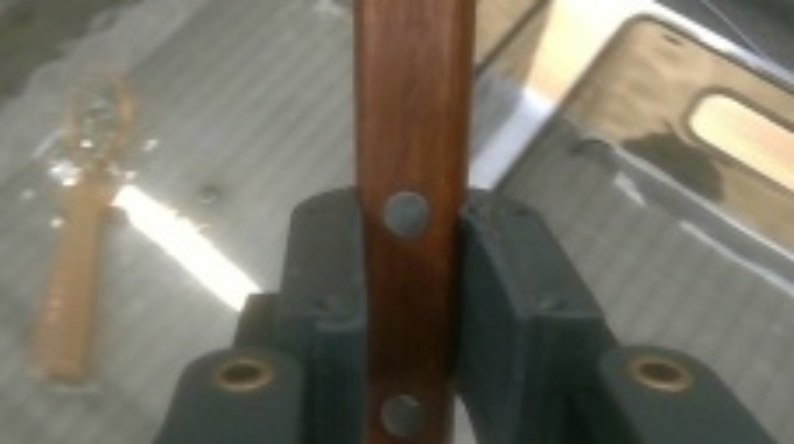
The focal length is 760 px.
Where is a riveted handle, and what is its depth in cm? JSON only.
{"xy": [407, 43], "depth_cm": 7.7}
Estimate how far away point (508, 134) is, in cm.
33.0
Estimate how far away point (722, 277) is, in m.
0.302
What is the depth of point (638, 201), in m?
0.319
